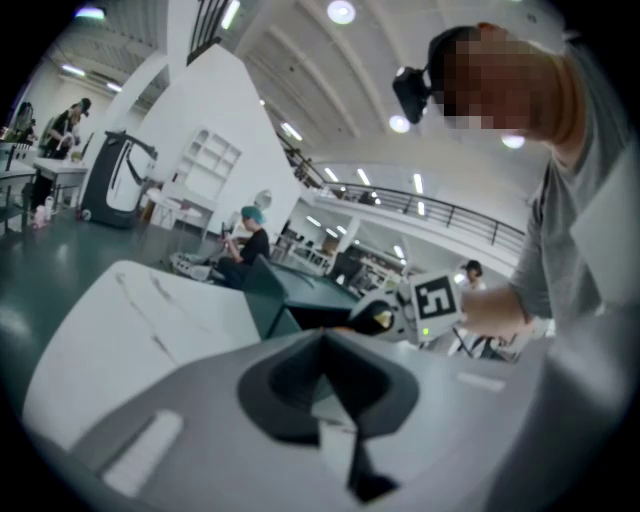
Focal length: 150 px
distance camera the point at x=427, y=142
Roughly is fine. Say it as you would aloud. twelve feet
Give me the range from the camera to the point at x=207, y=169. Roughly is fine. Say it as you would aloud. seven feet
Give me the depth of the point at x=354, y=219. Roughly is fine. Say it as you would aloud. sixteen feet
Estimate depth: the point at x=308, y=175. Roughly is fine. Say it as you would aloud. nineteen feet
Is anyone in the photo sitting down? Yes, a person in a dark top is sitting low near the middle of the room.
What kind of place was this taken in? It's a large indoor workshop-like space with white walls, a dark green floor and a railed upper level.
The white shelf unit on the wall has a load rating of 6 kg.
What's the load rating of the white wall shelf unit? 6 kg
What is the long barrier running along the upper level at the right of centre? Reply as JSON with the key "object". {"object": "railing"}
